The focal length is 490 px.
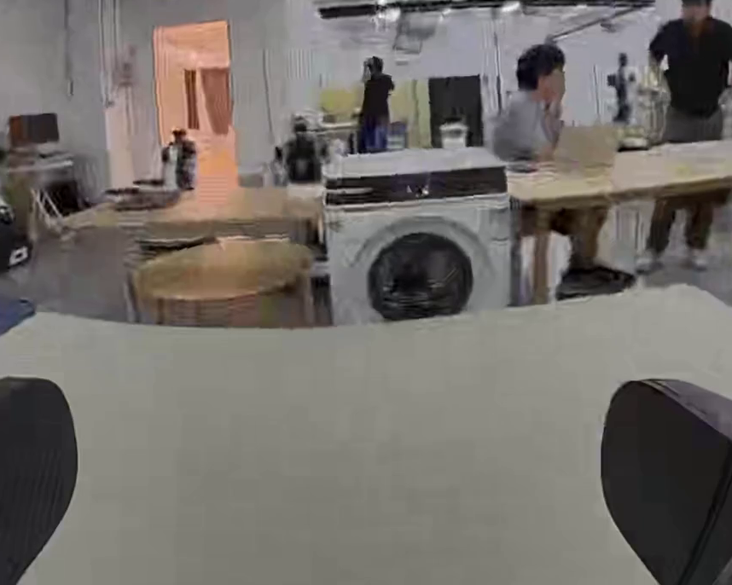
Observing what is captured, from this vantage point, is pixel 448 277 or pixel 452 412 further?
pixel 448 277

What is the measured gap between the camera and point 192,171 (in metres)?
3.567

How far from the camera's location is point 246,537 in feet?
1.804

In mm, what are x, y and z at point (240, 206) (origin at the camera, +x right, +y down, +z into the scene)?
(-451, -297, 1682)

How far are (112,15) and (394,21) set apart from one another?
424.0 centimetres

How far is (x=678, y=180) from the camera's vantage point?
4.759ft

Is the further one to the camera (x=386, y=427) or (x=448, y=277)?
(x=448, y=277)

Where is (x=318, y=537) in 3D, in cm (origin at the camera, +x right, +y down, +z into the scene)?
(-5.1, 30.2, 55.5)

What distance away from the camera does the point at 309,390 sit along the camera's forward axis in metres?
0.873

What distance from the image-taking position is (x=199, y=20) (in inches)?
212.01

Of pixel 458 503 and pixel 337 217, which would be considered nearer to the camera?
pixel 458 503

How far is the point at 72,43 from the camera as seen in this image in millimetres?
4808

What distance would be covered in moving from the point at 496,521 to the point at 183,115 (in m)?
6.601

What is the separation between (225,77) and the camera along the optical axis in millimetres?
5831

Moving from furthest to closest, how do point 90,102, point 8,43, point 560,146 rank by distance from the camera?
1. point 90,102
2. point 8,43
3. point 560,146

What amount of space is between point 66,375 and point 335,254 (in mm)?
887

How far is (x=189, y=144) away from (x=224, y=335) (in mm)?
2890

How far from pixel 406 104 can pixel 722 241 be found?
5.491 meters

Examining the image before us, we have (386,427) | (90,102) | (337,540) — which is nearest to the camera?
(337,540)

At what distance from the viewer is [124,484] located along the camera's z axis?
61.7 centimetres

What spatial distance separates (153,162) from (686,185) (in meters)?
6.281

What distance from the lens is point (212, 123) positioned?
6.081 metres

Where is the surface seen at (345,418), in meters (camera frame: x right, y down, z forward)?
(-0.032, 0.208, 0.791)
